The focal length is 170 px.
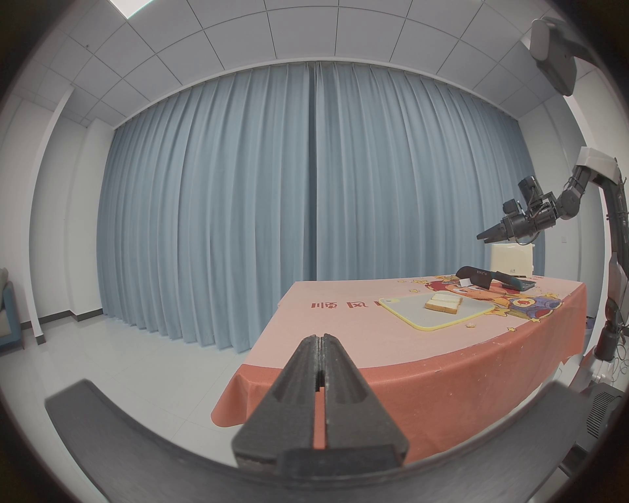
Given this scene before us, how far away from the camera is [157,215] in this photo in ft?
3.956

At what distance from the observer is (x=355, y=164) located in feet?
4.080

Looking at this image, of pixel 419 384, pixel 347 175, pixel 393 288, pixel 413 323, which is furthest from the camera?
pixel 347 175

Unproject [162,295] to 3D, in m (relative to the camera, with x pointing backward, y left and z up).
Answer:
(-1.199, 1.363, -0.419)

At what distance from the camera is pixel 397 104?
4.097 feet

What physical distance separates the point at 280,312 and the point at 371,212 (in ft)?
3.490

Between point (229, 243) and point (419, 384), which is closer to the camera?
point (419, 384)

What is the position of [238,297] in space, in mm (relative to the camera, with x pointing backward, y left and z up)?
(-1245, 593, -378)

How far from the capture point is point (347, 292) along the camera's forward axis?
1.775ft

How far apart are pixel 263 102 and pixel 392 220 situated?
1.502 m

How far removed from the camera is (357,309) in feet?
1.268

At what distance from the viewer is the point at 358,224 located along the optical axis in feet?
4.122

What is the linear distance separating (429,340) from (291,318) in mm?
262

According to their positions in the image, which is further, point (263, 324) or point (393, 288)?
point (263, 324)

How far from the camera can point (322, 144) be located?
47.50 inches

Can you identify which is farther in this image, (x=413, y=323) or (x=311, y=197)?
(x=311, y=197)

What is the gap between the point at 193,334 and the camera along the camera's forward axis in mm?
1247

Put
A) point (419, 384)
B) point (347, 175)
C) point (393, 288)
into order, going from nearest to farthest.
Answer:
point (419, 384) < point (393, 288) < point (347, 175)

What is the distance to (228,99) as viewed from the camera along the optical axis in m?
1.205

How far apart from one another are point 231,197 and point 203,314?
0.988m

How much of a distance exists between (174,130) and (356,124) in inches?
69.58

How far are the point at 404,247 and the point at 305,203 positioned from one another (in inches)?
32.24

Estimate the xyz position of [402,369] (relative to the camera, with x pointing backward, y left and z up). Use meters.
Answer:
(-0.170, -0.109, -0.148)
